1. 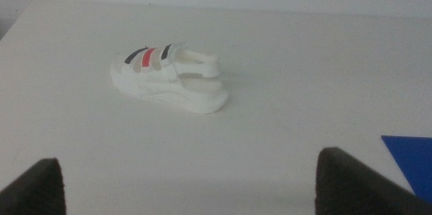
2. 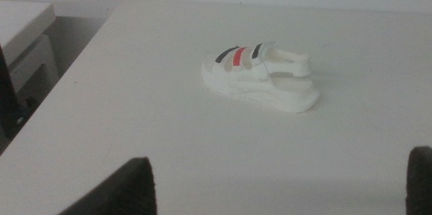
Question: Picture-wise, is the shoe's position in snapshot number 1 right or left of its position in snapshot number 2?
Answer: left

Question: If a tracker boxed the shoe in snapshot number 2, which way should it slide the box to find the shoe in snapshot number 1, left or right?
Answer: left

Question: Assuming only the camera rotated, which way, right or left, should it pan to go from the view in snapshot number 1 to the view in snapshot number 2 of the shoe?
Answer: left

